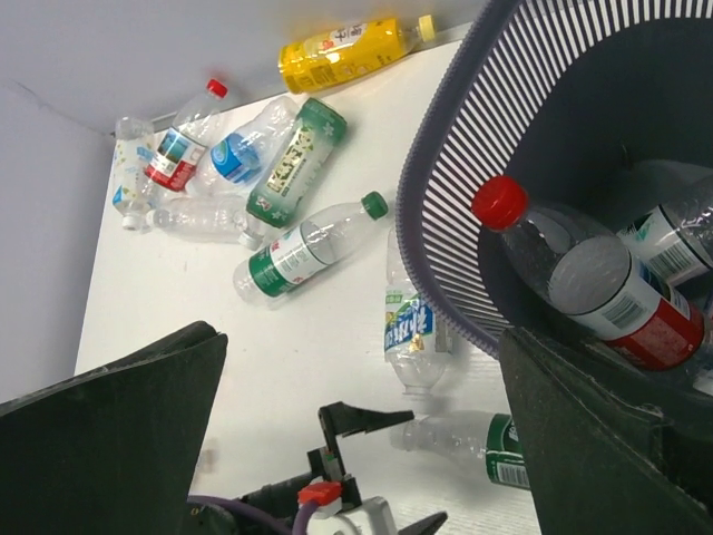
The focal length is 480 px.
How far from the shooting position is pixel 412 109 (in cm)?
62.1

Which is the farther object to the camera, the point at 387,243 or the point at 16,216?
the point at 16,216

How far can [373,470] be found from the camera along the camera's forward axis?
0.543 m

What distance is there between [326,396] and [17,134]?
0.747 meters

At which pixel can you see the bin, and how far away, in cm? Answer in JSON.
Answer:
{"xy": [457, 167], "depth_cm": 28.1}

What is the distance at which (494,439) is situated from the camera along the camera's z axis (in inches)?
16.87

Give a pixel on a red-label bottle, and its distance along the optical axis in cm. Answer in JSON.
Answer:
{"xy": [623, 301], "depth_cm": 30.5}

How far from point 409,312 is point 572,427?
396 mm

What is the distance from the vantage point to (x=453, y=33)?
0.615 m

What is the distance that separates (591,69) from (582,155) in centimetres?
9.4

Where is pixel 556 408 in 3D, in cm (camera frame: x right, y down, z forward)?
(4.4, 3.1, 10.4)

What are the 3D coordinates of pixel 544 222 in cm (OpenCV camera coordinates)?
(11.8, -2.8, 29.8)

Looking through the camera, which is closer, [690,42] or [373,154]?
[690,42]

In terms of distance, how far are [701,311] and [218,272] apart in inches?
24.07

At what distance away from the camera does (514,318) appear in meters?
0.319

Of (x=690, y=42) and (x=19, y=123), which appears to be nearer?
(x=690, y=42)

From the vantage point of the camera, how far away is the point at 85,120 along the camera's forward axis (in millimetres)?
949

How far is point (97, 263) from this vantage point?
91.5 centimetres

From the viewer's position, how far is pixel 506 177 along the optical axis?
0.292m
